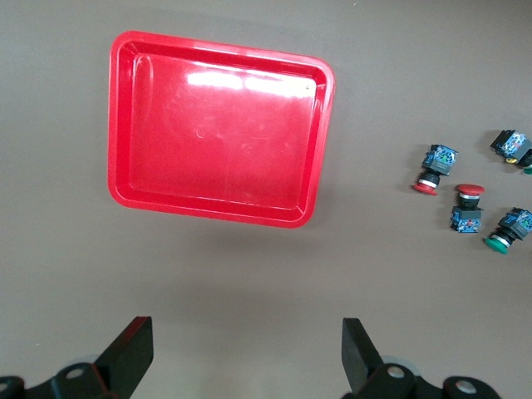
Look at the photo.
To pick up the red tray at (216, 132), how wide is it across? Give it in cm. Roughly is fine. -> Something like 33 cm.
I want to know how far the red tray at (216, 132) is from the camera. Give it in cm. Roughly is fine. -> That's 52 cm.
